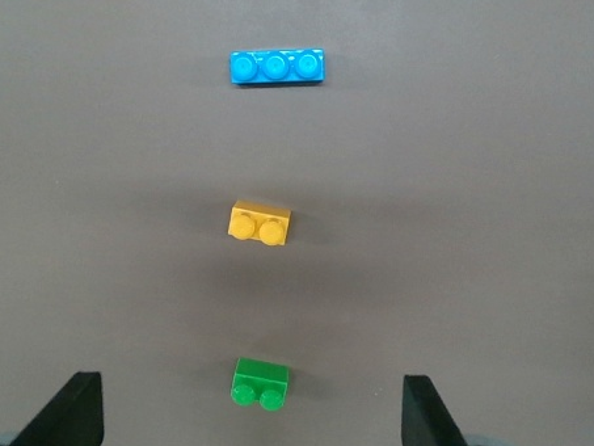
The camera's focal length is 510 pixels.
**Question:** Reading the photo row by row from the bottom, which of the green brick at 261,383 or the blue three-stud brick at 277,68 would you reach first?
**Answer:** the green brick

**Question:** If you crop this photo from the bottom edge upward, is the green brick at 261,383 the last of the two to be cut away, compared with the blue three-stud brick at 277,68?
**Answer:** no

